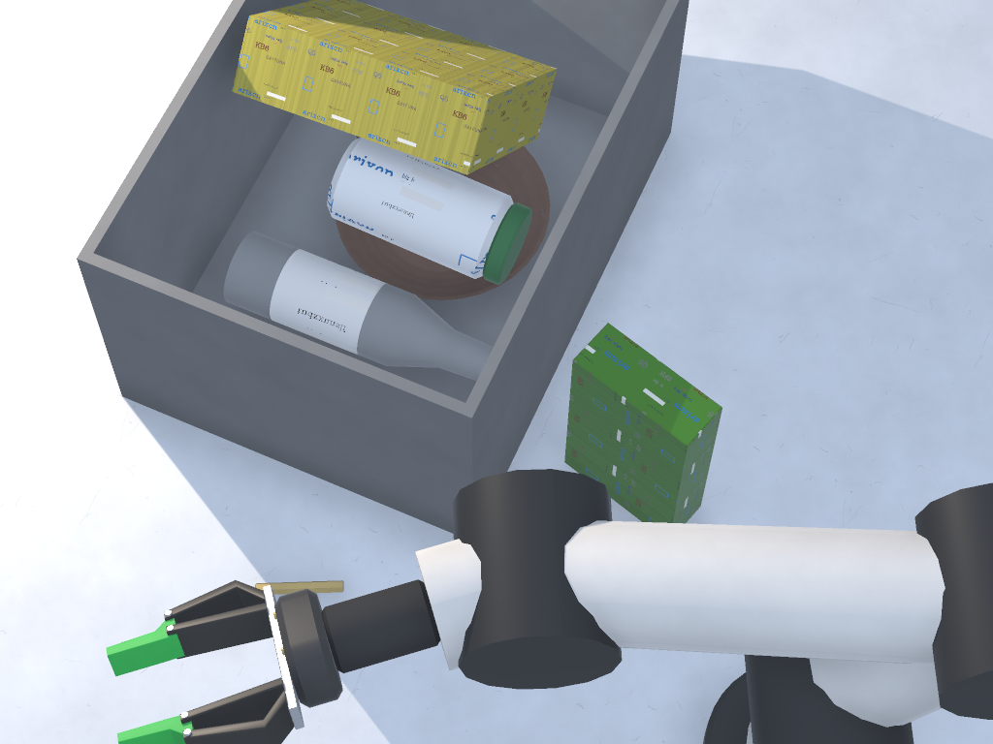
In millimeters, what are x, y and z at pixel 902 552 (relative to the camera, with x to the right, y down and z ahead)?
(242, 108, 1340)

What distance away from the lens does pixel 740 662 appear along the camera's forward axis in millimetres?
1659

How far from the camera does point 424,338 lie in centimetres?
171.8

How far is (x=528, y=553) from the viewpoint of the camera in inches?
55.72

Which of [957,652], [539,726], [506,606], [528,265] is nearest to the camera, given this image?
[957,652]

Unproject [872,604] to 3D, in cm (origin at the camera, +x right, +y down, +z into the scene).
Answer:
(22.3, 13.8, 133.4)

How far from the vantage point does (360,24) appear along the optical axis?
5.579 feet

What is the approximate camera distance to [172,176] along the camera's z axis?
164.9cm

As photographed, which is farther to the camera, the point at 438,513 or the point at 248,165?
the point at 248,165

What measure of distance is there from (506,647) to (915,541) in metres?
0.26

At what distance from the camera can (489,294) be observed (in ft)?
5.88

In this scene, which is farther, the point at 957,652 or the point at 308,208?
the point at 308,208

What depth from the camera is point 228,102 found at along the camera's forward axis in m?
1.70

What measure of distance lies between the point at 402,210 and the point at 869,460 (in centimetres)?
40.7

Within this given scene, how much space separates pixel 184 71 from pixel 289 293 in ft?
0.89

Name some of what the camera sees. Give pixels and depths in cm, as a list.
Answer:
- box (394,81): 160.7 cm

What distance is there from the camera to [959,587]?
1.31 m

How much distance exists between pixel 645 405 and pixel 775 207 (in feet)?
1.12
